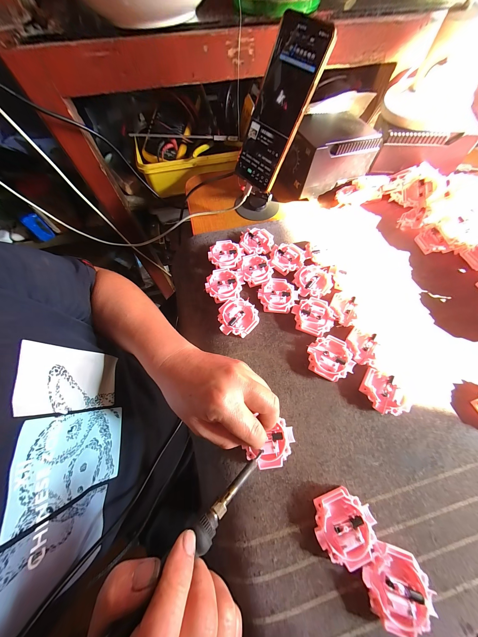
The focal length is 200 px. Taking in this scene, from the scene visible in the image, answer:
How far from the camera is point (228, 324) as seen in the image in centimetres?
26.7

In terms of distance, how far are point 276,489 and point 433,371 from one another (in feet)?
0.780

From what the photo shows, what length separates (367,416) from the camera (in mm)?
237

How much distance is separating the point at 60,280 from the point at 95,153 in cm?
29.8

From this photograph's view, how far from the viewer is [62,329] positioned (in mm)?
217

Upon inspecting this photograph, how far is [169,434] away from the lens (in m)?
0.317

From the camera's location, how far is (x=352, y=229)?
1.164 feet

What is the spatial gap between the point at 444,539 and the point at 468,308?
0.281 m

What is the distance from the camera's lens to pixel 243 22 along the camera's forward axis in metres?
0.291

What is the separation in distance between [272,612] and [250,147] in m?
0.532

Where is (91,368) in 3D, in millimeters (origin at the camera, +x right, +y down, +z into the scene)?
(-171, 57, 235)

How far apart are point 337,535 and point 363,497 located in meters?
0.045

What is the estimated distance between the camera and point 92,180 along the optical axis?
1.321ft

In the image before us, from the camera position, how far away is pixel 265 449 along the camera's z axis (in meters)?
0.211

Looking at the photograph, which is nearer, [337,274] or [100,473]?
[100,473]

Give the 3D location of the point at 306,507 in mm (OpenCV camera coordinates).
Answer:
(67, 189, 203)

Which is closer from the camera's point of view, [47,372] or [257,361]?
[47,372]

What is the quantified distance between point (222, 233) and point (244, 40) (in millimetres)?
271

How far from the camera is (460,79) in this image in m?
0.328

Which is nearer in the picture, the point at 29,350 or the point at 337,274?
the point at 29,350

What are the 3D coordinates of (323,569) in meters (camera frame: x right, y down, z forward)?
(0.077, 0.229, 0.185)

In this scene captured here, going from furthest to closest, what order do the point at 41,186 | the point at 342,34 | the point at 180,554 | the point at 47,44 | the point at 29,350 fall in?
1. the point at 41,186
2. the point at 342,34
3. the point at 47,44
4. the point at 29,350
5. the point at 180,554

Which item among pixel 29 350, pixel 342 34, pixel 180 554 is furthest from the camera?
pixel 342 34
